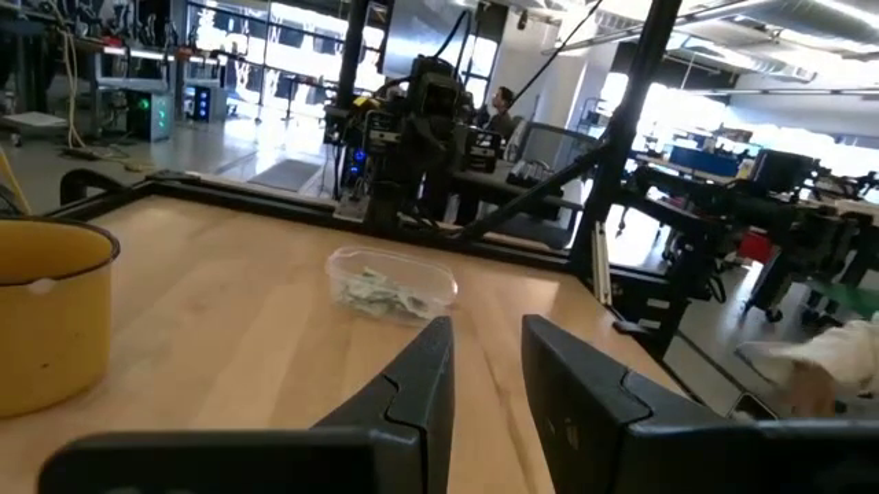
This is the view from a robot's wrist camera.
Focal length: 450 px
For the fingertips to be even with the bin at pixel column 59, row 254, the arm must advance 19.8 cm.
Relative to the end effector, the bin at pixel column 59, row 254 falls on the left.
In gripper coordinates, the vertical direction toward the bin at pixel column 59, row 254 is down.
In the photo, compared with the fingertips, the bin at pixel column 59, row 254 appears higher.
